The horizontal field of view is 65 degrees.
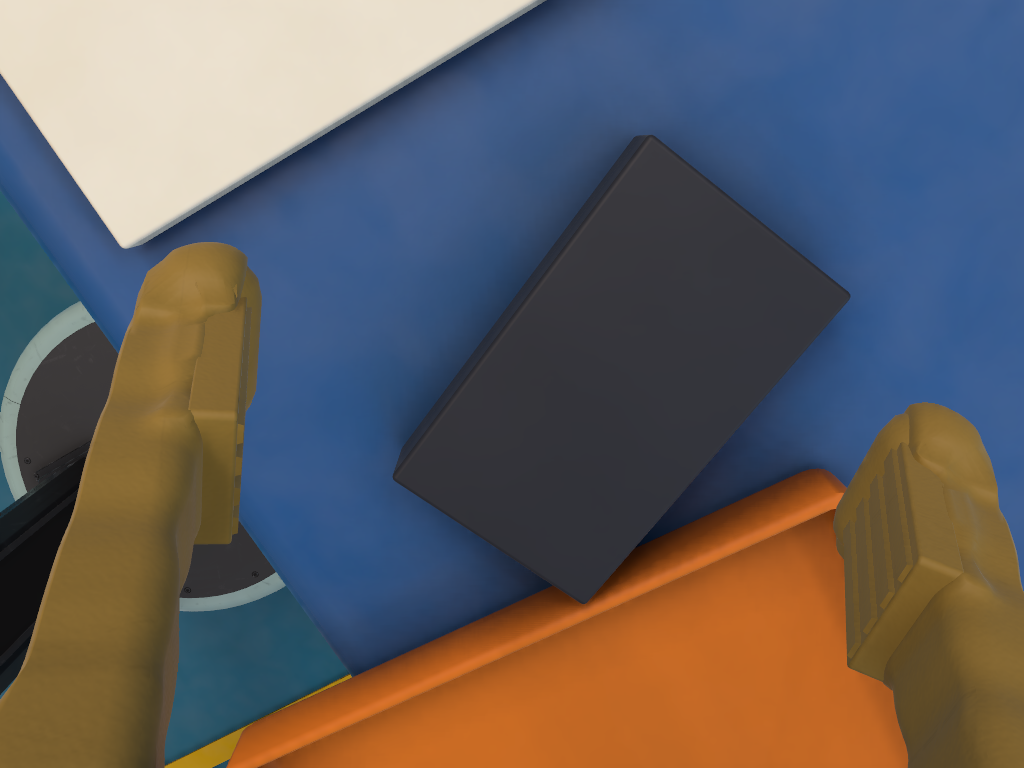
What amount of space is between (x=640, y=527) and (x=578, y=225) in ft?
0.371

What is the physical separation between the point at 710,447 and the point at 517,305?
8.6 centimetres

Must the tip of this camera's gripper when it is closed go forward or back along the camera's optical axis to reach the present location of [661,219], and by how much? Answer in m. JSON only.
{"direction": "forward", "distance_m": 0.131}

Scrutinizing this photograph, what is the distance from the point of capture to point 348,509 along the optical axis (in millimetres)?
328

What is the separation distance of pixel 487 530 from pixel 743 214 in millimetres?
143

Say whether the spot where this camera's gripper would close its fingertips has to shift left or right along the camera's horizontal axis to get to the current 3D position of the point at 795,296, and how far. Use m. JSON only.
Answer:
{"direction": "right", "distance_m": 0.088}

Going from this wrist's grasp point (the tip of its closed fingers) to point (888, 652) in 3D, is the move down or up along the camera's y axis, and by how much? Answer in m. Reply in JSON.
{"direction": "down", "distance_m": 0.034}

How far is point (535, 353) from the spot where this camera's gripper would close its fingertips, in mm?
144

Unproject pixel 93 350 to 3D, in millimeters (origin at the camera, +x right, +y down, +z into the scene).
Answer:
(-480, -38, 923)

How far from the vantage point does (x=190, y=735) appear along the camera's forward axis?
51.78 inches

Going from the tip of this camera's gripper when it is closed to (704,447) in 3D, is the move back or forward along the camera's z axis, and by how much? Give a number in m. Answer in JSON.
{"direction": "forward", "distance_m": 0.154}

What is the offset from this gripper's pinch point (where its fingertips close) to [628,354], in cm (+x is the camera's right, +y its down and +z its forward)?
(3.1, -1.2, 14.4)

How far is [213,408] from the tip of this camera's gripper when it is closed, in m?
0.060

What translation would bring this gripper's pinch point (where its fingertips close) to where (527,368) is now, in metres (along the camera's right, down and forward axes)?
(-0.004, -0.007, 0.145)

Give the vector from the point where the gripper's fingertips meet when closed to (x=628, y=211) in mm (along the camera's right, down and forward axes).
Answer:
(29, -59, 130)

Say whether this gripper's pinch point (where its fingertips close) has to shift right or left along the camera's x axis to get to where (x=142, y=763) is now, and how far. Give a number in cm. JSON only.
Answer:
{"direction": "left", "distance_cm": 3.7}

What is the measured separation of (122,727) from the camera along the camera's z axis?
62 millimetres

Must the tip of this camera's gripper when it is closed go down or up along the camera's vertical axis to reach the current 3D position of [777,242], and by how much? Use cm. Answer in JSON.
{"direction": "up", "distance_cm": 4.9}

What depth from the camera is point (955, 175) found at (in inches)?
11.51

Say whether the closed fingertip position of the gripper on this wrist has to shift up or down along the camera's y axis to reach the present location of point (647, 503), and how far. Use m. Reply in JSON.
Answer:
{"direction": "down", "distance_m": 0.042}
